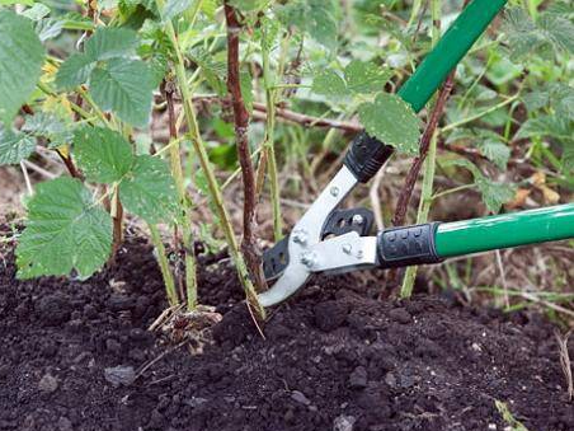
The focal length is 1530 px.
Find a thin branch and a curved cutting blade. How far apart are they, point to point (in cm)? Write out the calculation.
Thin branch: at (283, 116), depth ≈ 224.2 cm
Curved cutting blade: at (307, 239), depth ≈ 178.4 cm
Offset across the image ≈ 18.0 cm
Depth offset = 224.2 − 178.4 = 45.8 cm
Total distance = √(offset across the image² + depth offset²) = √(18.0² + 45.8²) = 49.2 cm
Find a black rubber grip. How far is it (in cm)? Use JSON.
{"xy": [408, 246], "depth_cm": 169.7}
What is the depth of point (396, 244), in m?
1.704
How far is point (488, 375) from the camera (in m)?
1.799
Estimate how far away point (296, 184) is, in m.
2.578
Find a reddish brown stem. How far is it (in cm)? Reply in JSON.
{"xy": [422, 151], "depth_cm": 187.9}
